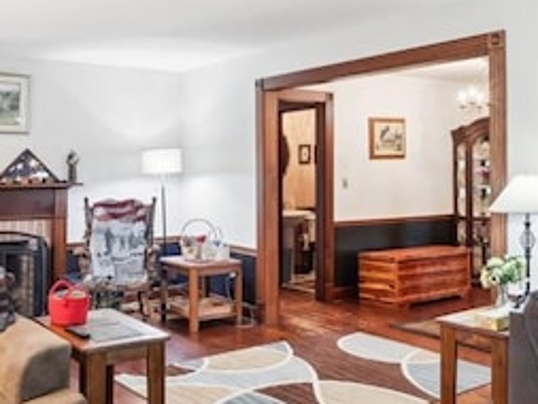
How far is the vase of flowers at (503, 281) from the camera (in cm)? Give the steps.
Opposite edges: (510, 254), (510, 308)
Physical size ≈ 26.6 cm
Size in pixels = 308 − 254 = 54 px
Focal length ≈ 670 px
Distance from the camera = focal length × physical size / size in pixels = 670 × 26.6 / 54 = 330.0 cm
